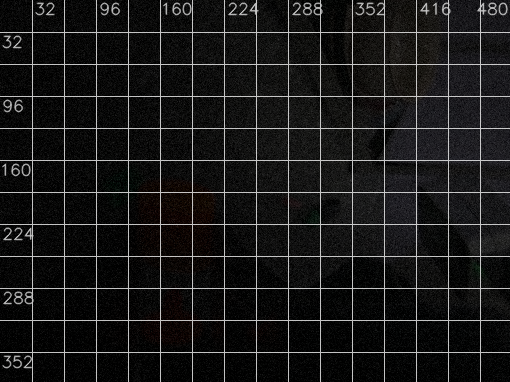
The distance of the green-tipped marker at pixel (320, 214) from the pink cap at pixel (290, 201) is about 7.4 centimeters.
